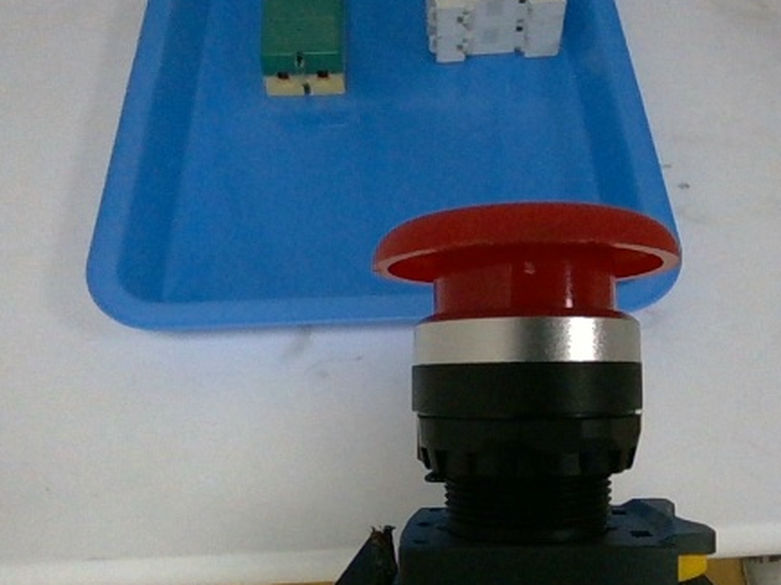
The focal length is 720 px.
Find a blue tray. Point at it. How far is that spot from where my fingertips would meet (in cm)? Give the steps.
Where the fingertips would meet: at (510, 538), depth ≈ 10.2 cm
Blue tray: at (197, 180), depth ≈ 38.1 cm
Ahead = object depth − fingertip depth = 38.1 − 10.2 = 27.9 cm
Right of the fingertips ≈ -14.2 cm
Down from the fingertips ≈ -13.1 cm
Total distance = √(ahead² + right² + down²) = √(27.9² + (-14.2)² + (-13.1)²) = 33.9 cm
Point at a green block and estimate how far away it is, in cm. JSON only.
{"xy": [305, 18], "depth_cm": 39.9}
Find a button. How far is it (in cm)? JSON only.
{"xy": [528, 396], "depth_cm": 7.8}
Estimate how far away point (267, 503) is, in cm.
30.0
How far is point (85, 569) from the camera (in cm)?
28.5
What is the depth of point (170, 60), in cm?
38.5
